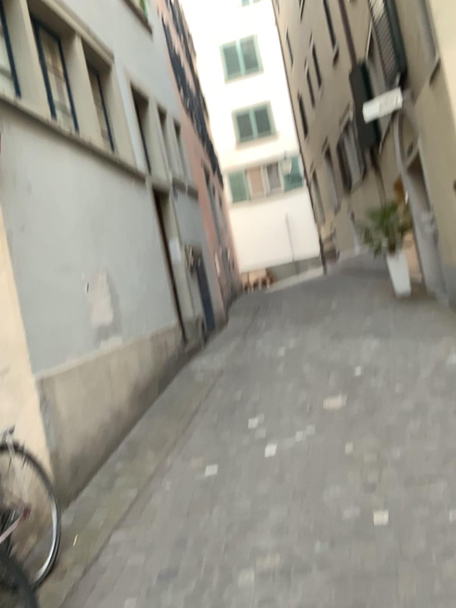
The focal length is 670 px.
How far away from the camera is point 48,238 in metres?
4.71

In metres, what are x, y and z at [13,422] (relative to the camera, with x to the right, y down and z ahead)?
(-1.16, 0.64, 3.63)

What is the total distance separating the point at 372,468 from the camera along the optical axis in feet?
12.6

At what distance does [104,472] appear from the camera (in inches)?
185

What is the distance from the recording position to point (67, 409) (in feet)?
14.7

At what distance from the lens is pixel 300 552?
3.03 metres

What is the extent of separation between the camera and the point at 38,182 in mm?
4692

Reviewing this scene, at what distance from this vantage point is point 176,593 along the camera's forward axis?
2865mm

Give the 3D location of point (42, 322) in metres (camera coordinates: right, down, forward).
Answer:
(-1.21, 0.12, 4.34)

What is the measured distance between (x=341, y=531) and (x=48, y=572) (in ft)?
4.62

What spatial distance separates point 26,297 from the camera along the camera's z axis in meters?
4.18

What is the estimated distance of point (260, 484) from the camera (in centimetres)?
395

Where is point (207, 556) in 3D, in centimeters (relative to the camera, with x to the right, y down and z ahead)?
(-10, 119, 316)
